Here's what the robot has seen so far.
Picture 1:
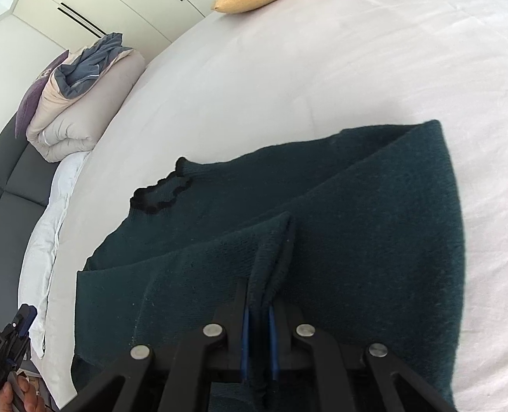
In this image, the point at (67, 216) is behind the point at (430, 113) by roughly 628 mm.
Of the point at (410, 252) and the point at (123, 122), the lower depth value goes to the point at (410, 252).
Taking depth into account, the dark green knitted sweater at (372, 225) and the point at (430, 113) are 98 mm apart.
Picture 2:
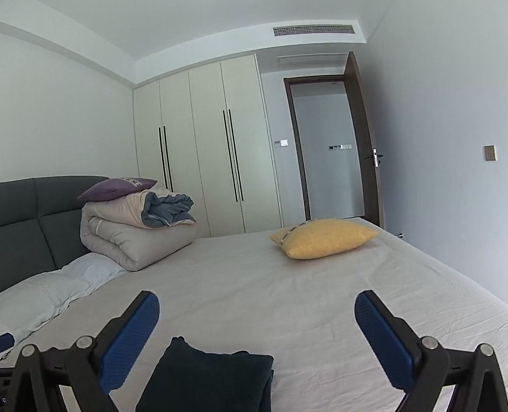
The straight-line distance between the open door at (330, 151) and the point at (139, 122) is 2952 mm.
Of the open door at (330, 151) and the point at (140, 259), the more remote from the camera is the open door at (330, 151).
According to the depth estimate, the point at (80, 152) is 1675 mm from the camera.
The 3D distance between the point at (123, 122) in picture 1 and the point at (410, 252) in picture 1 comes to 881 mm.
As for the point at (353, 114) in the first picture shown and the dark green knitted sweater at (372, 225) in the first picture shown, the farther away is the point at (353, 114) in the first picture shown.
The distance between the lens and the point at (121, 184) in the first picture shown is 445 mm.
